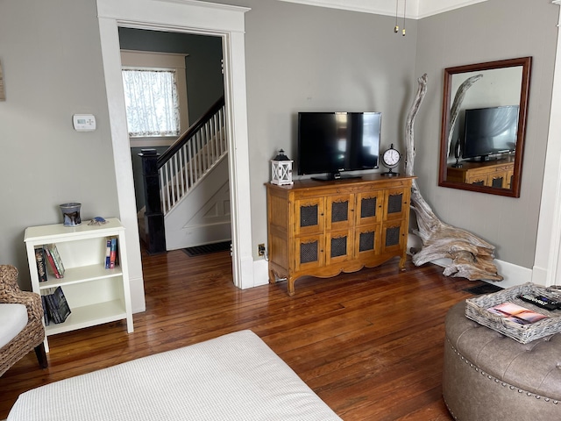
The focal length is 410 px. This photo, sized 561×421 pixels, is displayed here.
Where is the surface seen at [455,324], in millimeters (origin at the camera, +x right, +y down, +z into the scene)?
(869, 568, 2059)

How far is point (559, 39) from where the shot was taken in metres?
3.22

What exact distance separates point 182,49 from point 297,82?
3.08 metres

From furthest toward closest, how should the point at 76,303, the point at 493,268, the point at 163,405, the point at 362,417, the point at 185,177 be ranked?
the point at 185,177, the point at 493,268, the point at 76,303, the point at 362,417, the point at 163,405

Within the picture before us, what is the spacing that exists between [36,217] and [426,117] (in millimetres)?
3768

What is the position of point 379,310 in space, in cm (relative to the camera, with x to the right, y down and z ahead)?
(81, 82, 337)

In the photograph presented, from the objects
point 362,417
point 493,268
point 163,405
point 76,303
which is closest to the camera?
point 163,405

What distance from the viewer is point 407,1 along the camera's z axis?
13.9 feet

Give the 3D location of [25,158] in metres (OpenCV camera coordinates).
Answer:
(-1.76, -0.36, 2.87)

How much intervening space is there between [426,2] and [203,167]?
3.11m

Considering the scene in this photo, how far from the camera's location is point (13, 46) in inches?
107

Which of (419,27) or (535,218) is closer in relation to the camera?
(535,218)

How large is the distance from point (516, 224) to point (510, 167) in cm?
51

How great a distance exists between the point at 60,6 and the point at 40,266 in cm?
176

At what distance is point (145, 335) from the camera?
9.87 ft

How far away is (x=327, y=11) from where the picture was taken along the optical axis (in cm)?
386

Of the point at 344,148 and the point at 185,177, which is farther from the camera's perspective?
the point at 185,177

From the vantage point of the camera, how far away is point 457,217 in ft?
14.0

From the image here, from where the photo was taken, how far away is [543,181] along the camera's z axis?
344 centimetres

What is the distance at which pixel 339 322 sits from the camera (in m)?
3.19

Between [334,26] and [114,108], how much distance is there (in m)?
2.18

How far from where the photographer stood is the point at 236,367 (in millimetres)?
1649

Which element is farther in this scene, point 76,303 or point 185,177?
point 185,177
